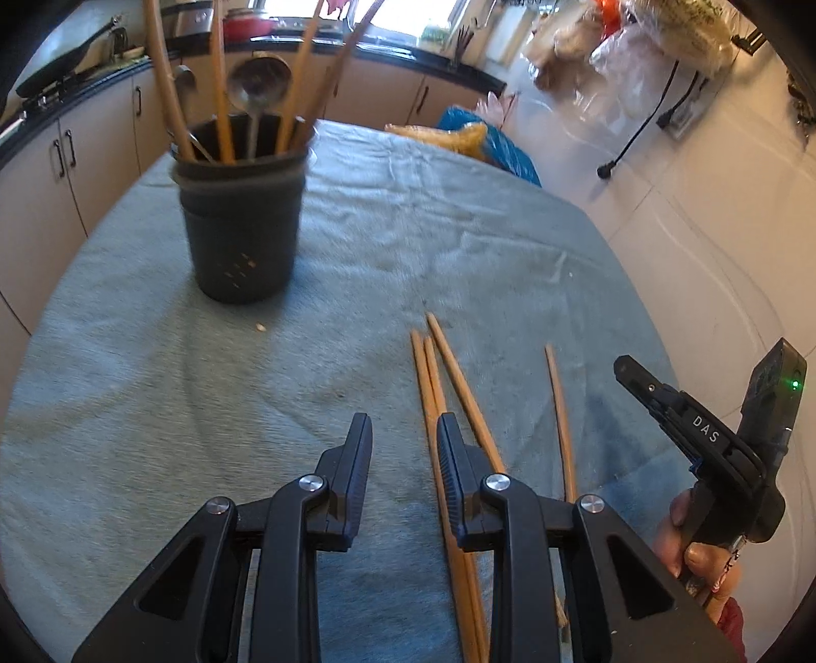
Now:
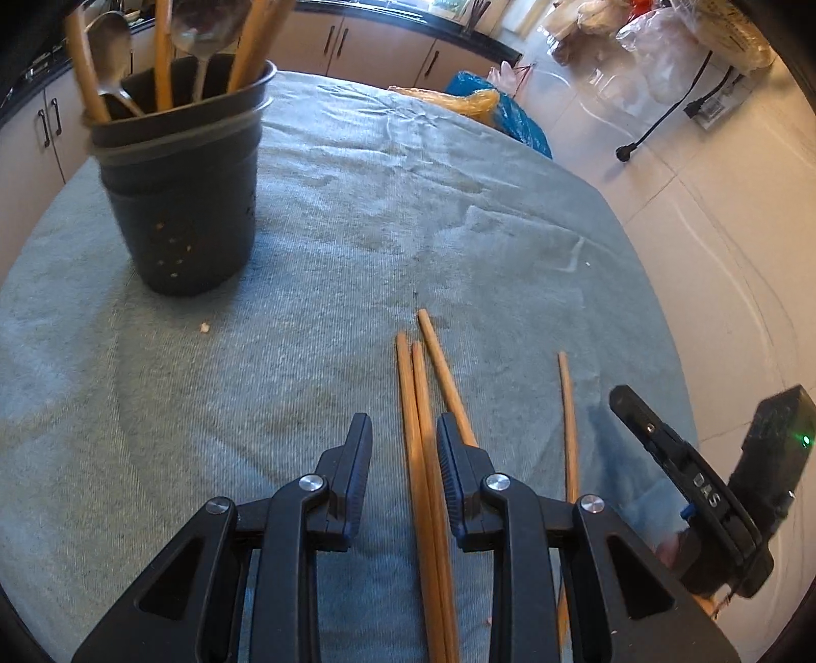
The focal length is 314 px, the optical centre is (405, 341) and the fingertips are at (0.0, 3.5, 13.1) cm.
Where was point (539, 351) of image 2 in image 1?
[529, 345]
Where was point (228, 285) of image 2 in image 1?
[276, 297]
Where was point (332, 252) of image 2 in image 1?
[357, 272]
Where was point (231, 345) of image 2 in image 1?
[283, 340]
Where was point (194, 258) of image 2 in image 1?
[252, 274]
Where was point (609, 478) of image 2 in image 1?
[602, 451]
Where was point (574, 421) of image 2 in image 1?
[563, 400]
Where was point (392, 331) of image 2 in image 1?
[408, 329]
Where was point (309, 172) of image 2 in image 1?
[330, 209]
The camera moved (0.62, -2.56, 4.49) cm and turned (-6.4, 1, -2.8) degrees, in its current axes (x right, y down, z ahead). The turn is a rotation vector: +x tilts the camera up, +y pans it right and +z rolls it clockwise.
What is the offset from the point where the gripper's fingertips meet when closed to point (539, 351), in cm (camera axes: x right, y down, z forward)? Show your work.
In image 1: (529, 345)
Lens distortion: small
Without the rotation = (529, 345) rotated by (6.4, -1, 2.8) degrees = (524, 316)
Parallax in y = 316 − 351 = -35 px
Pixels from centre = 316 − 341 = -25 px
Depth = (focal length × move down − pixels from centre × move ahead) ÷ parallax = (314 × (-2.56) − (-25) × 4.49) ÷ (-35) = (-803.84 − (-112.25)) ÷ (-35) = -691.59 ÷ (-35) = 19.8 cm
Right of the camera ≈ 9.1 cm
Down from the camera ≈ 0.7 cm
Offset = (right, down, depth) − fingertips = (9.1, 0.7, 19.8) − (0.0, 3.5, 13.1) = (9.1, -2.8, 6.7) cm
If I closed now, would that point be between the fingertips? no
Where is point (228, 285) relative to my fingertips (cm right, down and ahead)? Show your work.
In image 1: (276, 297)
Lens distortion: too large to triangulate
Depth ≈ 14.1 cm
Right of the camera ≈ -9.1 cm
Down from the camera ≈ -2.9 cm
Offset = (right, down, depth) − fingertips = (-9.1, -2.9, 14.1) − (0.0, 3.5, 13.1) = (-9.1, -6.4, 1.0) cm
If I closed now, would that point be between the fingertips? no
